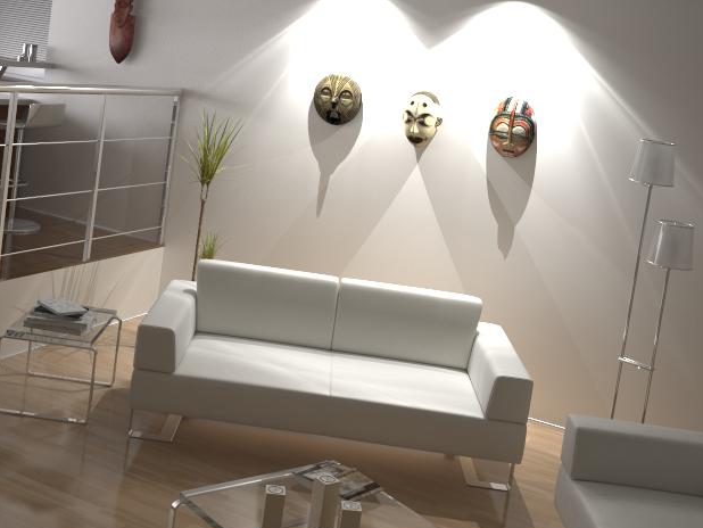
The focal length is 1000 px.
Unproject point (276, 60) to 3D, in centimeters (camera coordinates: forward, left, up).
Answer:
(610, 46, 126)

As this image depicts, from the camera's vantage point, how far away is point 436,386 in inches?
189

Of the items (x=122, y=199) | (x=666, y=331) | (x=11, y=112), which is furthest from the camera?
(x=122, y=199)

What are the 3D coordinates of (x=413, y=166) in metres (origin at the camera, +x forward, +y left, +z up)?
(5.83, -0.36, 0.57)

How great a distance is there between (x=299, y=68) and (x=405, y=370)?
210 cm

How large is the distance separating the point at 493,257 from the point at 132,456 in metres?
2.32

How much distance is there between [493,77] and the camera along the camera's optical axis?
5561 mm

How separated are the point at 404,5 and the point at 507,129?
96 cm

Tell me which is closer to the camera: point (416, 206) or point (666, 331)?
point (666, 331)

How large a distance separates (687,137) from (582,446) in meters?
1.98

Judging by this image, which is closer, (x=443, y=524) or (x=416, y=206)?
(x=443, y=524)

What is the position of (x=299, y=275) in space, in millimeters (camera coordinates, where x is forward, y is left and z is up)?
(5118, 265, -56)

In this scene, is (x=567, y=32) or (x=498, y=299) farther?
(x=498, y=299)

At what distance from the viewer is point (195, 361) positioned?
465 cm

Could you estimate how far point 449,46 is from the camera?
5.64m

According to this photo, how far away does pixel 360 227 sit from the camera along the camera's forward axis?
6027 mm

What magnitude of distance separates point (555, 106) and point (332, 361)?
187 cm

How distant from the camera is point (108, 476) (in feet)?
14.1

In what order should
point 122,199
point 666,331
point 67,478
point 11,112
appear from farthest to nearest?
point 122,199
point 666,331
point 11,112
point 67,478

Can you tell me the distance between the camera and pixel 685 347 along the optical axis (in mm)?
5368

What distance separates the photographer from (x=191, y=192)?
255 inches

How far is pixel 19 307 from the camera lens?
546 cm

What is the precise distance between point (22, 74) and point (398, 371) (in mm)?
3922
